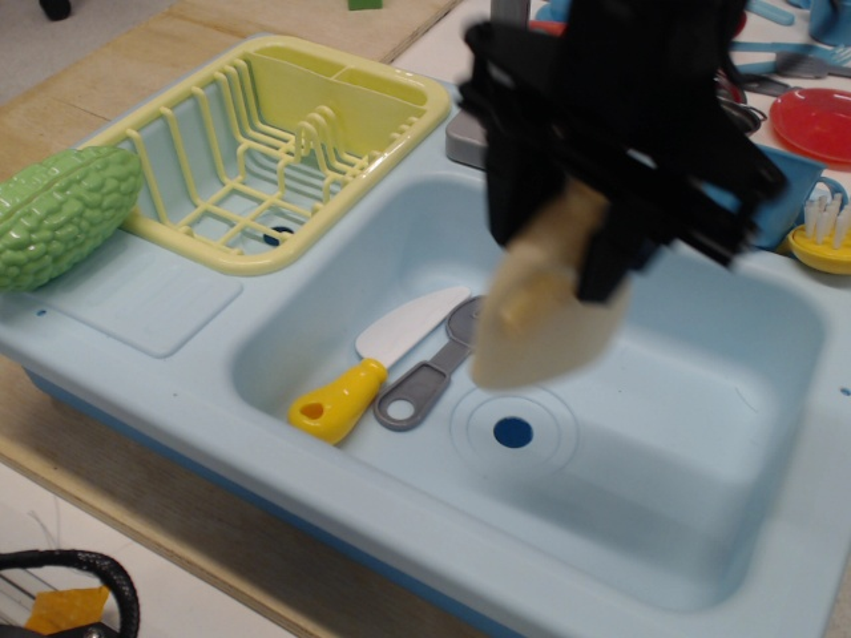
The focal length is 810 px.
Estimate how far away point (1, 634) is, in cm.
25.5
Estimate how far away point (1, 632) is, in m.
0.26
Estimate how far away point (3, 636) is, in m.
0.26
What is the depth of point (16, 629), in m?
0.26
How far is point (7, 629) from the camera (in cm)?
25.6
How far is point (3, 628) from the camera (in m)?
0.26
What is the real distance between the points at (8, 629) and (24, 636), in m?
0.006
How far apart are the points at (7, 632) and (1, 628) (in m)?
0.003
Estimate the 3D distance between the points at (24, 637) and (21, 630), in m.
0.003
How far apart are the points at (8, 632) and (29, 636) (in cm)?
0.7
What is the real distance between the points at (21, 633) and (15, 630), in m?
0.003
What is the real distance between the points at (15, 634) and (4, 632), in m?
0.004
